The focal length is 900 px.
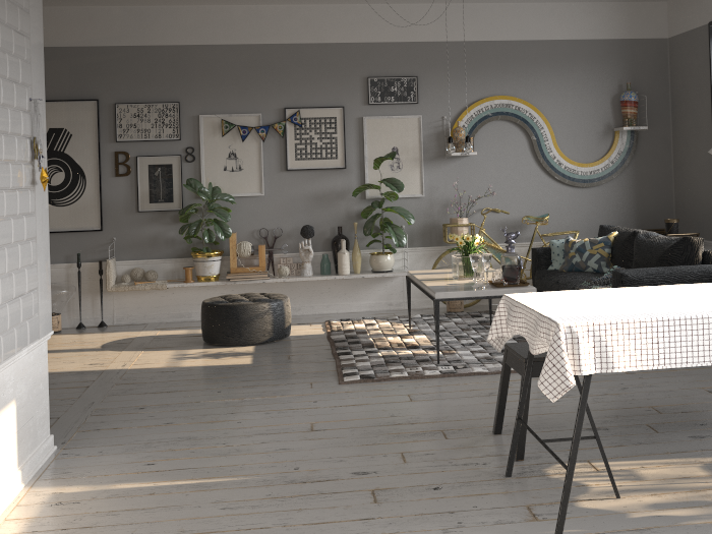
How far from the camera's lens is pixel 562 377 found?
123 inches

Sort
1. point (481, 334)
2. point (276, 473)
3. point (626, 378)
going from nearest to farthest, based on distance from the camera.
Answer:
point (276, 473)
point (626, 378)
point (481, 334)

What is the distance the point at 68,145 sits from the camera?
849 centimetres

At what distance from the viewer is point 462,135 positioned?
8635 mm

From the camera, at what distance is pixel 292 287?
881 centimetres

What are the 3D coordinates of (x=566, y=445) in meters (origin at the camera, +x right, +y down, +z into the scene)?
(1.01, 0.85, 4.39)

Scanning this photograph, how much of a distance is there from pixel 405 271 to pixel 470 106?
1744 millimetres

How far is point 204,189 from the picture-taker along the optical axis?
8.17m

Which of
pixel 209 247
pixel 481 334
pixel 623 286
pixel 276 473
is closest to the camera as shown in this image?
pixel 276 473

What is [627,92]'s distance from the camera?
873cm

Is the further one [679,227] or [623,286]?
[679,227]

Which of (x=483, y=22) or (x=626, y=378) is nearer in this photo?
(x=626, y=378)

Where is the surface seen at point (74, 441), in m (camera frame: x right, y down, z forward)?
(-1.45, 0.89, 4.88)

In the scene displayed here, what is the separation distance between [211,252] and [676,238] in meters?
4.11

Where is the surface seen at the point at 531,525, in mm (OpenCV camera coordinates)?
(657, 958, 3456)

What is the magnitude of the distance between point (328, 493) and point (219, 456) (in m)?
0.80

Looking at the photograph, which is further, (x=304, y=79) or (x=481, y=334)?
(x=304, y=79)

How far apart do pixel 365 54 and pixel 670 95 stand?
315cm

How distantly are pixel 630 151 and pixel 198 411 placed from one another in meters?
5.47

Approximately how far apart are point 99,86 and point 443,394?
487 centimetres

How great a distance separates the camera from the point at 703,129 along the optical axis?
826 centimetres

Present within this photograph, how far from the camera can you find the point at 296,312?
8.82 metres

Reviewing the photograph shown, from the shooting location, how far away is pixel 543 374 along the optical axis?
3.16 m
